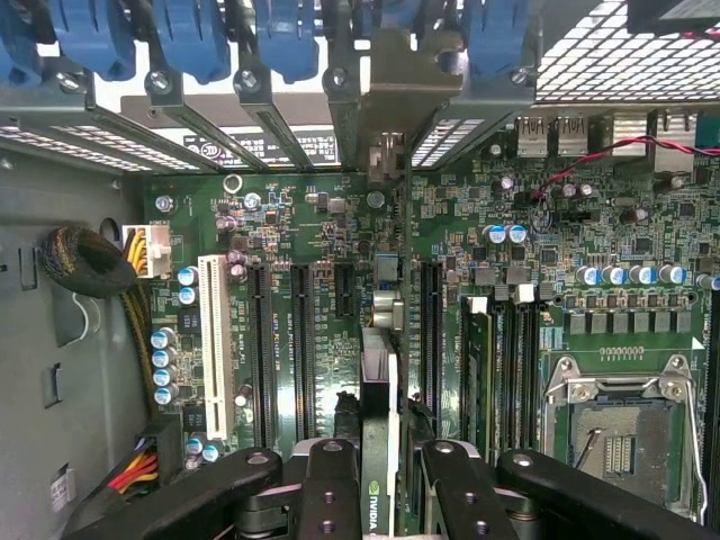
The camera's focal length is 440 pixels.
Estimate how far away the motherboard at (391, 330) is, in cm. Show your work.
Physical span: about 27.2 cm
Endpoints: (155, 326), (709, 337)
Span in pixels = sqrt((709 - 155)^2 + (337 - 326)^2) = 554 px
Depth = focal length * physical span / span in pixels = 440 * 27.2 / 554 = 21.6 cm
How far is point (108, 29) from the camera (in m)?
0.09
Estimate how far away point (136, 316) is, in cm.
20.5
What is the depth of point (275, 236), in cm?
21.0
